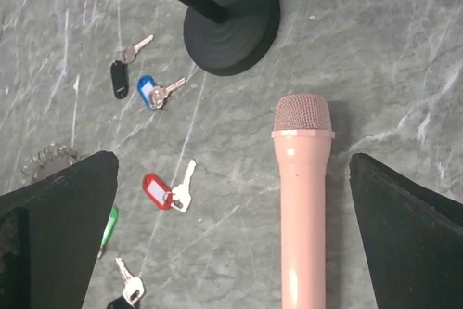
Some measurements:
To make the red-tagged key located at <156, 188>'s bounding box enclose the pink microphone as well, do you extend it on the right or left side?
right
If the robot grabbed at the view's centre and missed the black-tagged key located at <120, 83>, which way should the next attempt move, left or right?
left
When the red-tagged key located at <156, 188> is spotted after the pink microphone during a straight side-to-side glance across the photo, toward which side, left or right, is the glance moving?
left
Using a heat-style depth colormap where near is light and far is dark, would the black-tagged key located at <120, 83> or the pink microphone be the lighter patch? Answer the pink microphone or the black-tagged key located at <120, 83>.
the pink microphone
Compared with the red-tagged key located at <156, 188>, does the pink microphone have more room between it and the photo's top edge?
no
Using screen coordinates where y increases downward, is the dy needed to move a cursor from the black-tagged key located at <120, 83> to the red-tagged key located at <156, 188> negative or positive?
positive
